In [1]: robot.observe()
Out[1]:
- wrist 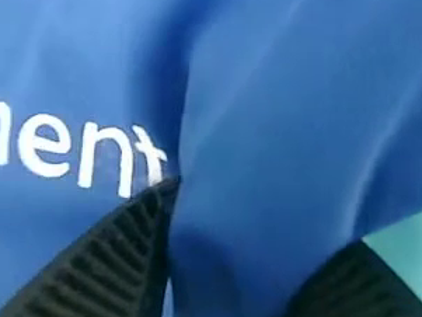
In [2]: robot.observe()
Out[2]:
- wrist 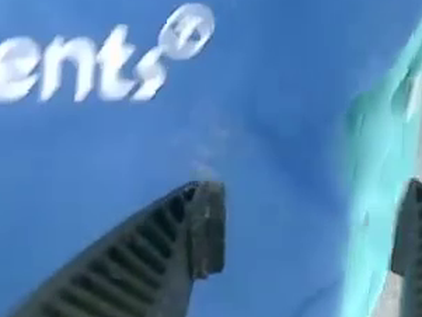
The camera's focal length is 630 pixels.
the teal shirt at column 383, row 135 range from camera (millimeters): 176
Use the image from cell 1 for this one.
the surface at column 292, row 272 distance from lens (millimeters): 118
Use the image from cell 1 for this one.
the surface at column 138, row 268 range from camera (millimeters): 107
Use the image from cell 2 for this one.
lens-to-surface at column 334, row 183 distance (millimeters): 174
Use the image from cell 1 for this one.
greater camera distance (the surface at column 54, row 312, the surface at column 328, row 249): surface at column 328, row 249
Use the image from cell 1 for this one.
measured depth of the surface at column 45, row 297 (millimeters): 98
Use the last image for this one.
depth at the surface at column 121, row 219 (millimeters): 176
